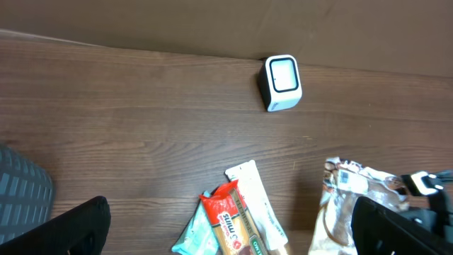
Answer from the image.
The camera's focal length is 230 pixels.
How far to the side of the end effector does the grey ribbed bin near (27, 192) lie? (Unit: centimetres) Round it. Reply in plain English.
Seen from the wrist camera, the grey ribbed bin near (27, 192) is offset from the fingertips by 31 centimeters left.
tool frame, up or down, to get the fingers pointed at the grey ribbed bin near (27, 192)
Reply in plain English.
In the gripper's own frame, the vertical direction toward the grey ribbed bin near (27, 192) is down.
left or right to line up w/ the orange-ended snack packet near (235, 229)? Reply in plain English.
The lateral correction needed for the orange-ended snack packet near (235, 229) is to the right.
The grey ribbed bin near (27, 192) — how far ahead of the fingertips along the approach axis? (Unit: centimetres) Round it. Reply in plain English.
The gripper's remaining advance to be level with the grey ribbed bin near (27, 192) is 20 centimeters.
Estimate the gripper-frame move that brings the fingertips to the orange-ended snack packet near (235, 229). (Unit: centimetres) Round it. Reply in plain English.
The TCP reaches the orange-ended snack packet near (235, 229) after a tool-frame translation of 1 centimeter right, 31 centimeters down and 25 centimeters forward.
